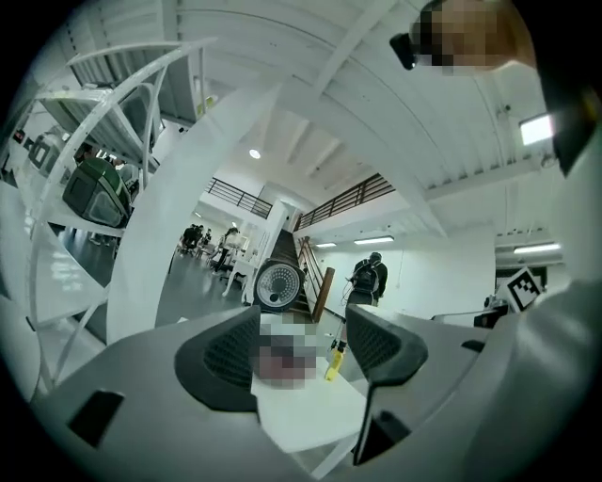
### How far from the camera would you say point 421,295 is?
Maybe 2.25 meters.

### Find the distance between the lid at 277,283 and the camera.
About 0.71 meters from the camera.

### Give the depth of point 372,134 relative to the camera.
It's roughly 1.29 meters from the lens.

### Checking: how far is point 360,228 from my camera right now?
3.53 meters or so.

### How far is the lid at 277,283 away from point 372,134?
1.77 meters or so.

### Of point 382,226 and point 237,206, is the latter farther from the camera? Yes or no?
yes

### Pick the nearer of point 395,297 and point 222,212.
Going with point 395,297.

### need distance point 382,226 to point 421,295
Around 1.77 meters.

